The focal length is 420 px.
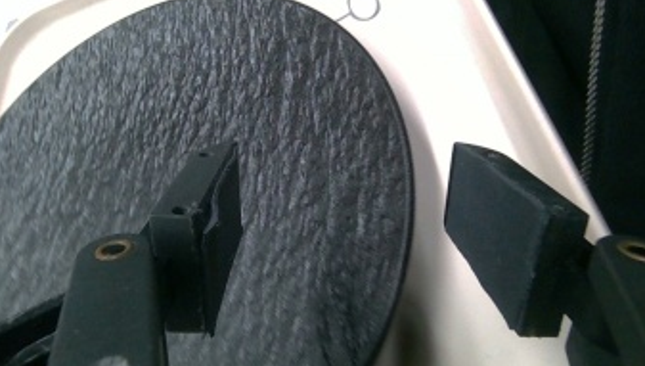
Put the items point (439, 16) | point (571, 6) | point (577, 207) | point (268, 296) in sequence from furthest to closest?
point (439, 16), point (571, 6), point (268, 296), point (577, 207)

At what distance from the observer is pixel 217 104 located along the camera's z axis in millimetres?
170

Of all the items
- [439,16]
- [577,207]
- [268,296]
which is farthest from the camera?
[439,16]

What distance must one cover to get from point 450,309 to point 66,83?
0.199m

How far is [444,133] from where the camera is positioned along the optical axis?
15.3cm

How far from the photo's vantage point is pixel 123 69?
19.0 centimetres

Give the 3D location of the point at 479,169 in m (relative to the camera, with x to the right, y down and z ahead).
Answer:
(0.033, -0.003, 0.090)

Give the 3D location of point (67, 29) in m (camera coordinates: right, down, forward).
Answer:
(-0.164, -0.099, 0.255)

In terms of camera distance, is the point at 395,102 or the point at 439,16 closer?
the point at 395,102

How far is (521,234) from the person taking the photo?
77mm

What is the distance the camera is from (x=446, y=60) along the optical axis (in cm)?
16.5

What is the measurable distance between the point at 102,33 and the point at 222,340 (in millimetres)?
165

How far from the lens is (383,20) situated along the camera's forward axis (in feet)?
0.597

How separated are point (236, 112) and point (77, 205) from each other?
0.079 m

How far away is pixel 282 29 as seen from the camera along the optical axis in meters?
0.168

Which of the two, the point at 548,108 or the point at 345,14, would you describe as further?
the point at 345,14

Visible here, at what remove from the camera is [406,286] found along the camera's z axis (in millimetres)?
136

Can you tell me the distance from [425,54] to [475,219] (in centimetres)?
9.8

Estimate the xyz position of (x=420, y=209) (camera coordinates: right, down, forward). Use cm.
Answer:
(3.3, 0.9, 14.5)

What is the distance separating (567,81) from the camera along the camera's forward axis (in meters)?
0.151

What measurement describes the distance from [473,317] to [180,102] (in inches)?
5.46

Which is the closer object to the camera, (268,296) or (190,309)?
(190,309)

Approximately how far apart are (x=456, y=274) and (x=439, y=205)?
23 mm
